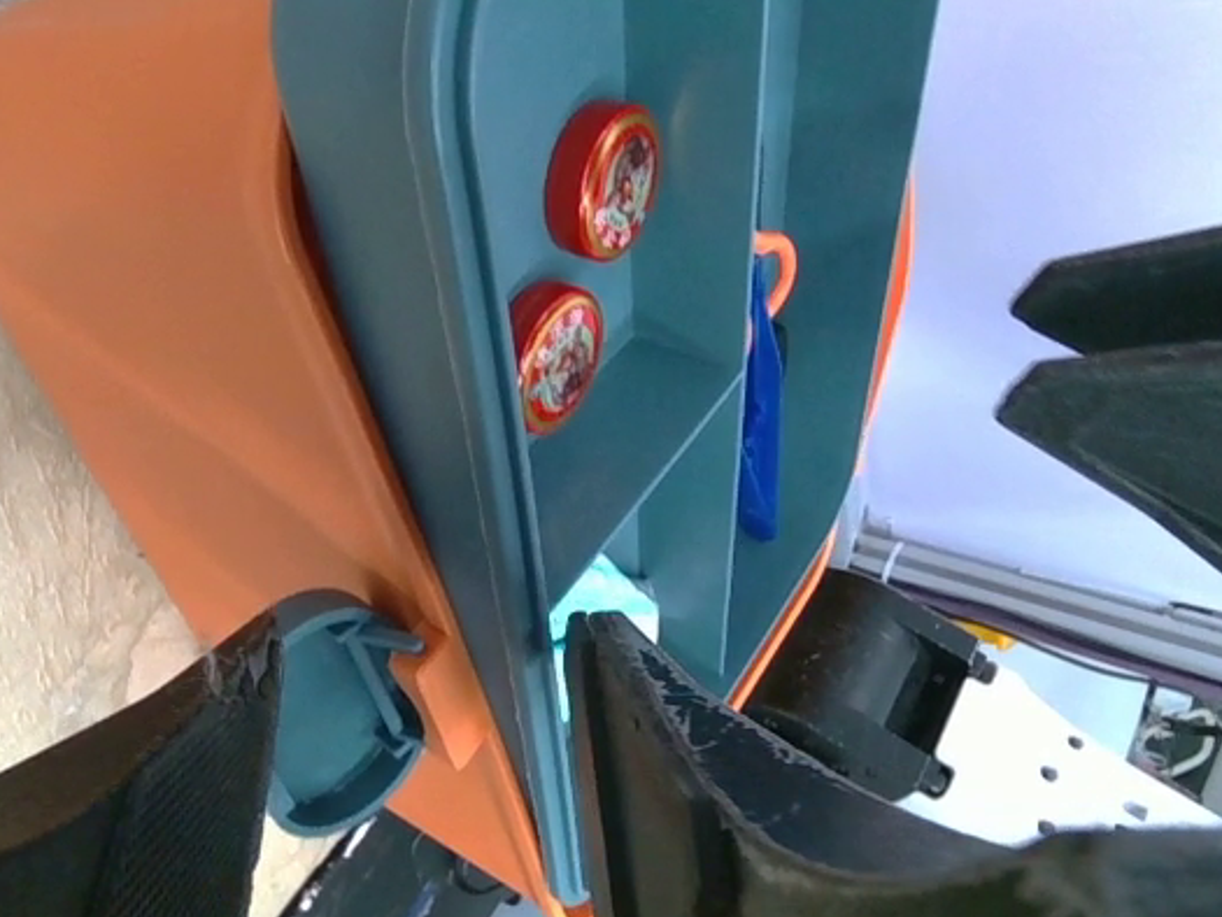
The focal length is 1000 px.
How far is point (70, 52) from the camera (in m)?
0.146
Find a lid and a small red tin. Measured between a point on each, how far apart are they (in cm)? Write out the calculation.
Lid: pixel (347, 722), depth ≈ 17.6 cm
Small red tin: pixel (601, 187), depth ≈ 16.0 cm
Gap across the image ≈ 9.9 cm
Depth gap = 17.6 - 16.0 = 1.6 cm
Distance = √(gap across the image² + depth gap²) = √(9.9² + 1.6²) = 10.0 cm
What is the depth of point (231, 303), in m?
0.132
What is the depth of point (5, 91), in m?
0.158
